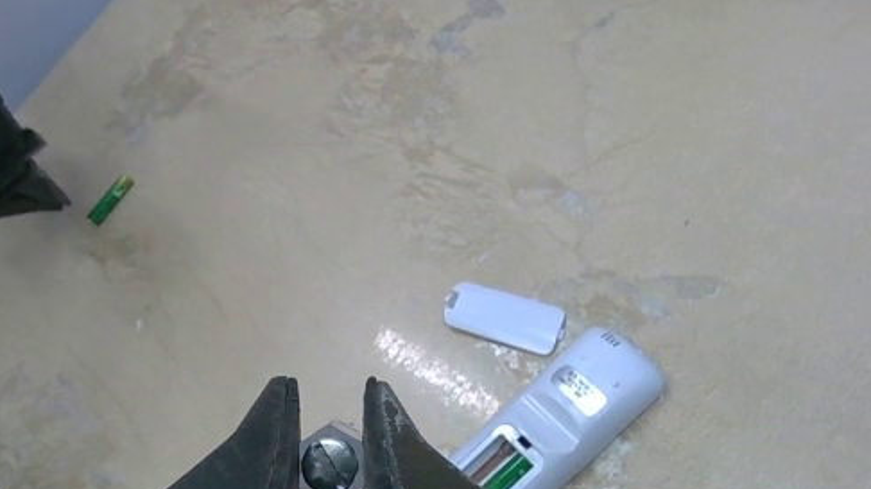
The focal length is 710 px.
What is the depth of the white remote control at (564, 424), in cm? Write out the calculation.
True span ≈ 4.2 cm
Edges: (529, 386), (594, 456)
Span in pixels = √((594 − 529)² + (456 − 386)²) = 96 px
Distance = focal length × true span ÷ span in pixels = 710 × 4.2 ÷ 96 = 31.1 cm
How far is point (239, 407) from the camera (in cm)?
41.5
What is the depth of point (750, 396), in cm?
31.7
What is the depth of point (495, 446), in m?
0.331
